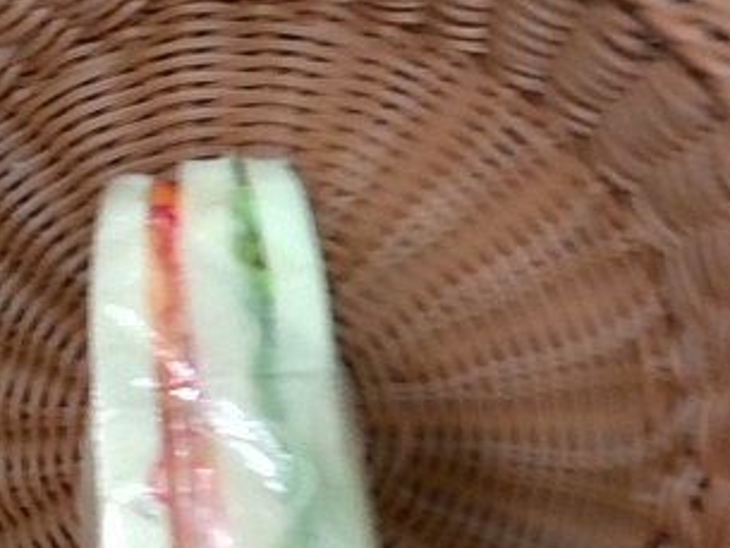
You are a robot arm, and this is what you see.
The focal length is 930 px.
Operator: Depth estimate for the sandwich near (235,513), please. No need to be exact. Answer in a sentence.
Robot: I'd say 170 mm.
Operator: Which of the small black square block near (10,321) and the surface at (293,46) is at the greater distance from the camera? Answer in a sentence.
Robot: The camera can't see the small black square block from here.
Operator: Tell me the distance from the viewpoint to the surface at (594,508). No need to be exact. Answer in a sentence.
Robot: The surface at (594,508) sits about 244 mm away.
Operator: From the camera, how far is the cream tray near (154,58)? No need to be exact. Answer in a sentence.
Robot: I don't see a cream tray.
